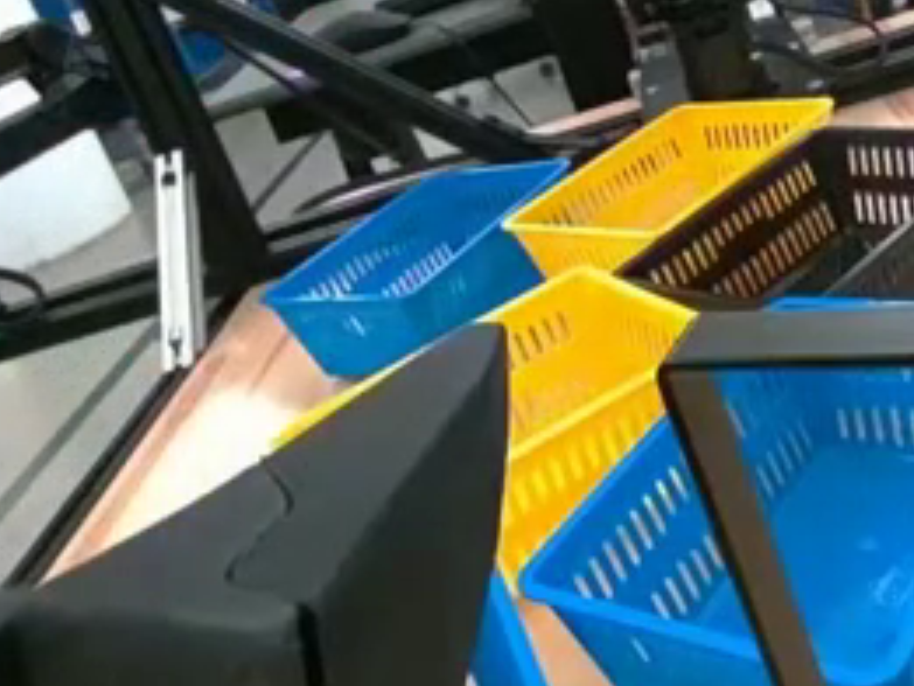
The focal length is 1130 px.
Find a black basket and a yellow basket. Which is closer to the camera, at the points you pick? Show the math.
Black basket: pixel (814, 218), depth ≈ 56.4 cm
Yellow basket: pixel (653, 183), depth ≈ 64.0 cm
Depths: 56.4 < 64.0
Answer: black basket
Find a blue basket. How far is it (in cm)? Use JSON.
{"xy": [457, 281], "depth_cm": 57.6}
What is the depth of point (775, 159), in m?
0.550
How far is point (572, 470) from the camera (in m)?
0.383
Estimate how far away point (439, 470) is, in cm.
7.9
